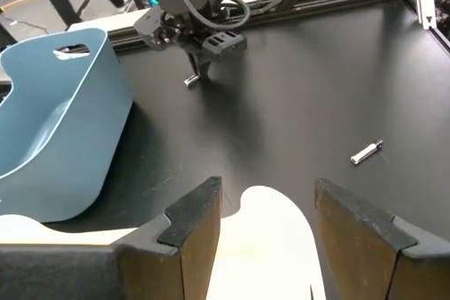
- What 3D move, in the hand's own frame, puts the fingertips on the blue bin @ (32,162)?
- 0.214 m to the left / 0.057 m down / 0.156 m forward.
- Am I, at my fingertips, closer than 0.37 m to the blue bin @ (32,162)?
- Yes.
